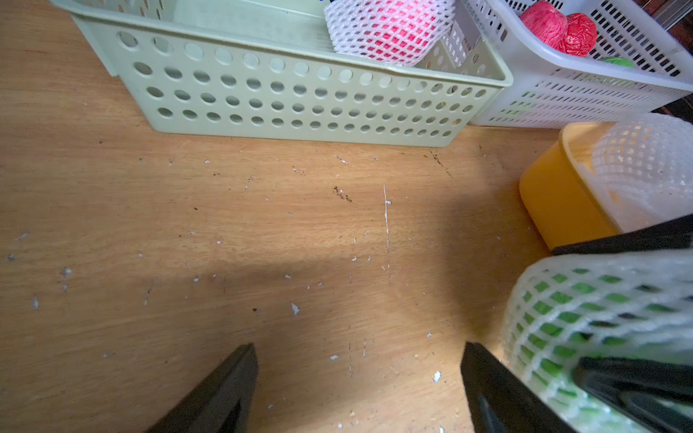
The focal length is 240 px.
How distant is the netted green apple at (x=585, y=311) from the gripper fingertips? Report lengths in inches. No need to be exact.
About 4 inches from the netted green apple at (x=585, y=311).
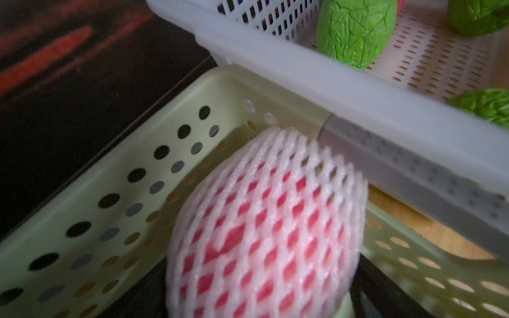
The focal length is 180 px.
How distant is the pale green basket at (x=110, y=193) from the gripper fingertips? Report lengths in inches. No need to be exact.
About 3 inches from the pale green basket at (x=110, y=193).
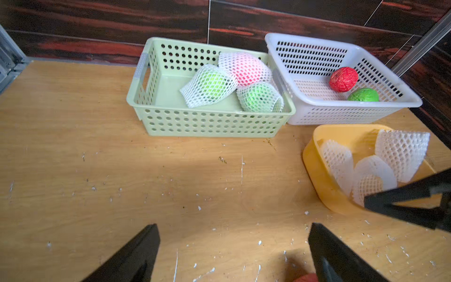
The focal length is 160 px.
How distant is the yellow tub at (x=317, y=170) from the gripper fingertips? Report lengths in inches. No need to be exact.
About 10 inches from the yellow tub at (x=317, y=170).
